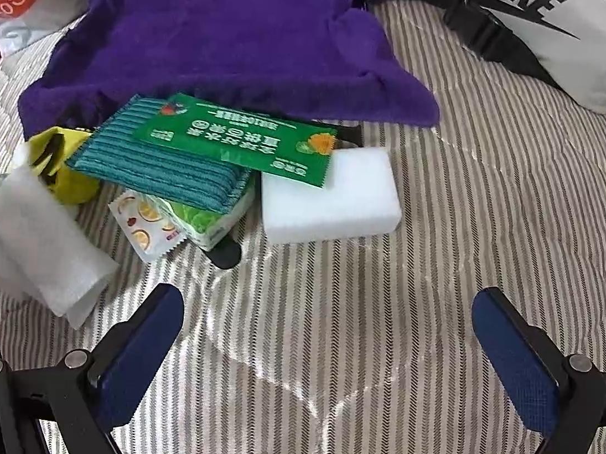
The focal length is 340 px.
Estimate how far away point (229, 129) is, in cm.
20.8
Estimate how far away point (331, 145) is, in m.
0.216
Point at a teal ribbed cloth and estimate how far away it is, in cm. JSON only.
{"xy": [199, 181], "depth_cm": 17.9}
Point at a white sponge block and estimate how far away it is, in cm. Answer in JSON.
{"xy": [356, 204], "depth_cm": 19.5}
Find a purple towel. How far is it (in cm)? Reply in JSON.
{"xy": [267, 36], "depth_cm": 30.1}
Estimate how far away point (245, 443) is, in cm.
15.4
